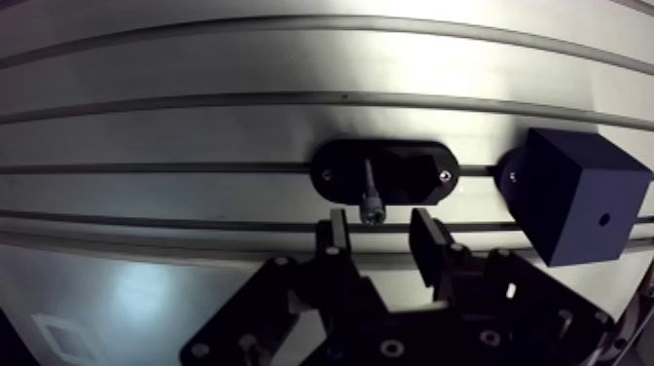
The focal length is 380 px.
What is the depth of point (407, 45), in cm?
21.8
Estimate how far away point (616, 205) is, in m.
0.188
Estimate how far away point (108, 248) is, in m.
0.294
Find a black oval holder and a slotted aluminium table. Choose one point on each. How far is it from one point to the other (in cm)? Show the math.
Black oval holder: pixel (418, 173), depth ≈ 24.2 cm
Slotted aluminium table: pixel (195, 127), depth ≈ 24.8 cm
Difference in the image plane ≈ 15.5 cm
Depth difference = 24.8 - 24.2 = 0.6 cm
Total distance = √(difference in the image plane² + depth difference²) = √(15.5² + 0.6²) = 15.5 cm
